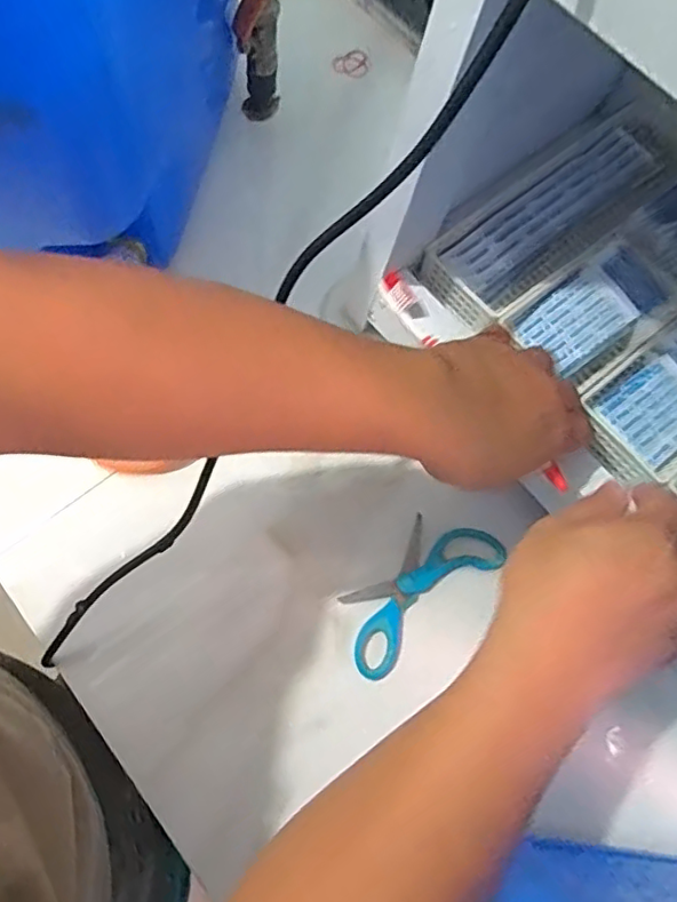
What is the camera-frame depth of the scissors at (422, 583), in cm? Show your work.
Edges: (355, 668), (493, 536)
Physical size across the view ≈ 14.4 cm
Size in the image = √((493 − 355)² + (668 − 536)²) = 191 px
Focal length ≈ 650 px
Depth = focal length × physical size ÷ size in the image = 650 × 14.4 ÷ 191 = 49.0 cm
